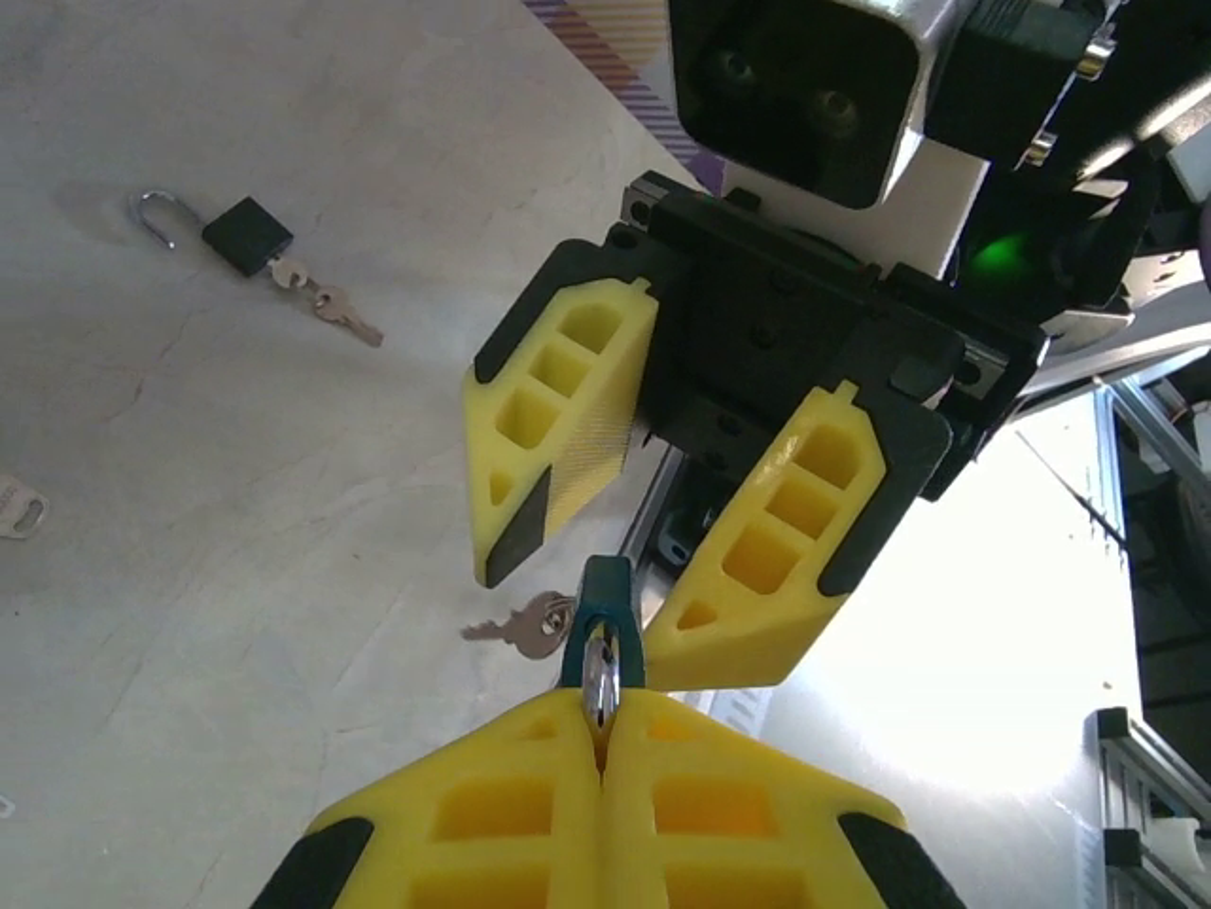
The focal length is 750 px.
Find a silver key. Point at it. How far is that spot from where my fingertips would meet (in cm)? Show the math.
Where the fingertips would meet: pixel (601, 738), depth ≈ 9.3 cm
Silver key: pixel (536, 629), depth ≈ 38.2 cm
Ahead = object depth - fingertip depth = 38.2 - 9.3 = 28.9 cm
Right of the fingertips ≈ -3.1 cm
Down from the fingertips ≈ 5.3 cm
Distance = sqrt(ahead^2 + right^2 + down^2) = sqrt(28.9^2 + (-3.1)^2 + 5.3^2) = 29.5 cm
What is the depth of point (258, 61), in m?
0.416
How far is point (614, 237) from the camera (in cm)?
16.0
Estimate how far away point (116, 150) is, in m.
0.349
